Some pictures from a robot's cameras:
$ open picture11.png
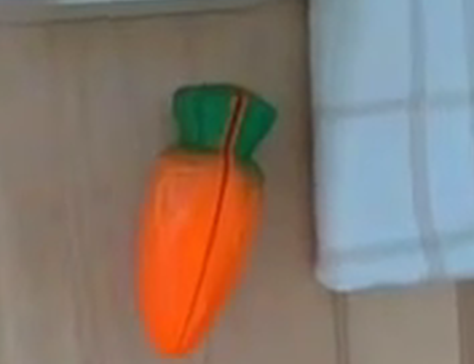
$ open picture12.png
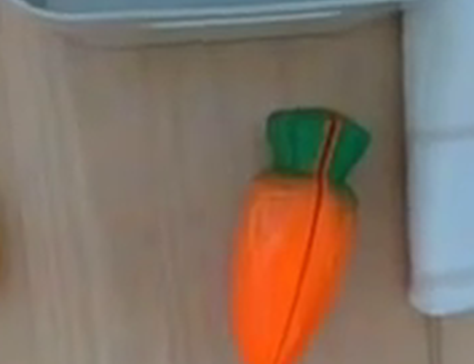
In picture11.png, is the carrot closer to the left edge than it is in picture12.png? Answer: Yes
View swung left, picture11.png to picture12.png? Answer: Yes
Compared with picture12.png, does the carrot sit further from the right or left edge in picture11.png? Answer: Right
